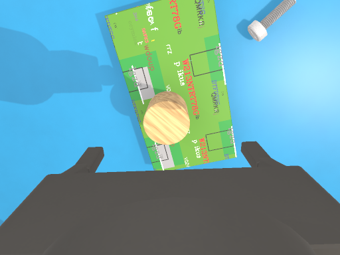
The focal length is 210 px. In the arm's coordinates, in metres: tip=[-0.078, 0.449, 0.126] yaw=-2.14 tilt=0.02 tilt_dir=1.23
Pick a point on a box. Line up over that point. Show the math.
Box: at (180, 67)
Spot straight below the gripper: (172, 116)
Gap right in the image ≈ 0.009 m
Gap up in the image ≈ 0.038 m
Image right, in the arm's axes = (cos(yaw), sin(yaw)) = (cos(-2.14), sin(-2.14)) = (-0.539, -0.842)
Image up, in the arm's axes = (-sin(yaw), cos(yaw)) = (0.842, -0.539)
Move = gap right · image right + gap up · image up = 0.009 · (-0.539, -0.842) + 0.038 · (0.842, -0.539) = (0.027, -0.028) m
New position = tip + move = (-0.078, 0.449) + (0.027, -0.028) = (-0.051, 0.421) m
Distance to move = √(0.027² + (-0.028)²) = 0.039 m
Lined up before the move (within 0.02 m)? 0.039 ≥ 0.02, so no
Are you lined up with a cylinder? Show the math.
Cylinder: at (167, 118)
Spot straight below the gripper: (172, 116)
Gap right in the image ≈ -0.006 m
Gap up in the image ≈ -0.002 m
Image right, in the arm's axes = (cos(yaw), sin(yaw)) = (cos(-2.14), sin(-2.14)) = (-0.539, -0.842)
Image up, in the arm's axes = (-sin(yaw), cos(yaw)) = (0.842, -0.539)
Move = gap right · image right + gap up · image up = -0.006 · (-0.539, -0.842) + (-0.002) · (0.842, -0.539) = (0.002, 0.006) m
New position = tip + move = (-0.078, 0.449) + (0.002, 0.006) = (-0.076, 0.455) m
Distance to move = √(0.002² + 0.006²) = 0.006 m
Lined up (within 0.02 m)? 0.006 < 0.02, so yes
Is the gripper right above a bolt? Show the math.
Bolt: at (260, 27)
Spot straight below the gripper: (172, 116)
Gap right in the image ≈ 0.085 m
Gap up in the image ≈ 0.072 m
Image right, in the arm's axes = (cos(yaw), sin(yaw)) = (cos(-2.14), sin(-2.14)) = (-0.539, -0.842)
Image up, in the arm's axes = (-sin(yaw), cos(yaw)) = (0.842, -0.539)
Move = gap right · image right + gap up · image up = 0.085 · (-0.539, -0.842) + 0.072 · (0.842, -0.539) = (0.015, -0.110) m
New position = tip + move = (-0.078, 0.449) + (0.015, -0.110) = (-0.063, 0.339) m
Distance to move = √(0.015² + (-0.110)²) = 0.111 m
Lined up (within 0.02 m)? 0.111 ≥ 0.02, so no
